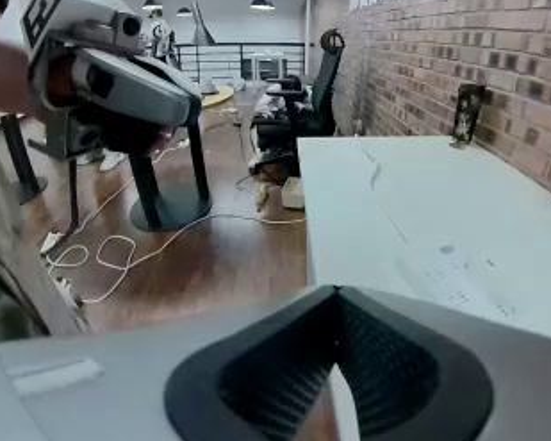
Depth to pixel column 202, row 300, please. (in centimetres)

129.6 centimetres.

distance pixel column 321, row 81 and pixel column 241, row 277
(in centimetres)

144.7 centimetres.

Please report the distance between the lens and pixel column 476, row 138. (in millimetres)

707 millimetres.

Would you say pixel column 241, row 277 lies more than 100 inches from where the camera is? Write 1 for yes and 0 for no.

0

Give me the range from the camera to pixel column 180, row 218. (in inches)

70.4 inches.

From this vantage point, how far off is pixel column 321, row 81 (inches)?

70.4 inches.

